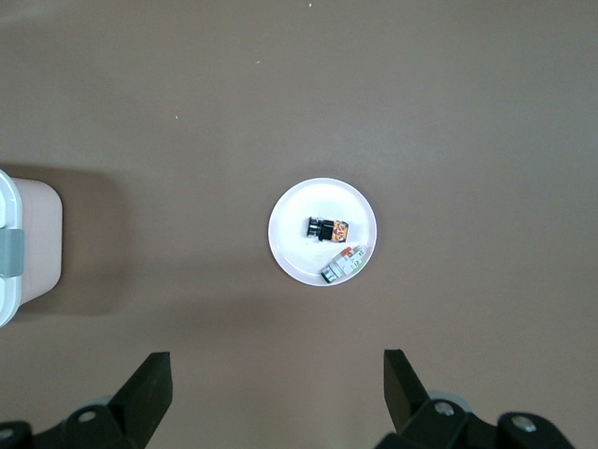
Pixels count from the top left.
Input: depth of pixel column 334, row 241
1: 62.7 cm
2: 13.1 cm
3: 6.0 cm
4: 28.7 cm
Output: 1
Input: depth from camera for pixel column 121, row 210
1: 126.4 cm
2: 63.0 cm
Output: 2
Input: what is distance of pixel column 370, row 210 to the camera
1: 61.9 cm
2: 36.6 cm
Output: 1
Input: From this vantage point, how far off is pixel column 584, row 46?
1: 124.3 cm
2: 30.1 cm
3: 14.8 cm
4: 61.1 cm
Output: 4
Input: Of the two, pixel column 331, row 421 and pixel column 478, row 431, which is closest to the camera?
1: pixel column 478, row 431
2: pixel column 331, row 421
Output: 1
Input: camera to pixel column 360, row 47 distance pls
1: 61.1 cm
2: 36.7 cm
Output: 1
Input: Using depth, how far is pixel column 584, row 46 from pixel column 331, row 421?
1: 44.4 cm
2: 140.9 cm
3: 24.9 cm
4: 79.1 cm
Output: 4
